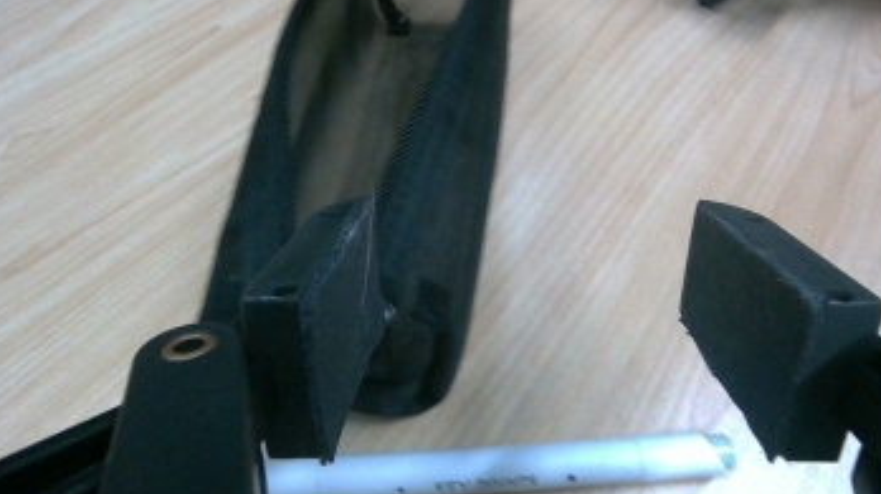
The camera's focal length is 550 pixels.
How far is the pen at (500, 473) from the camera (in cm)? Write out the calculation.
Real size ~ 1.2 cm
Edges: (499, 448), (502, 493)
Size in pixels = sqrt((502 - 499)**2 + (493 - 448)**2) = 45 px
Distance from the camera = focal length * real size / size in pixels = 550 * 1.2 / 45 = 14.7 cm
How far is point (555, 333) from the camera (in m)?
0.189
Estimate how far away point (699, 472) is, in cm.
16.2
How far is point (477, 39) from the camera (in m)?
0.161
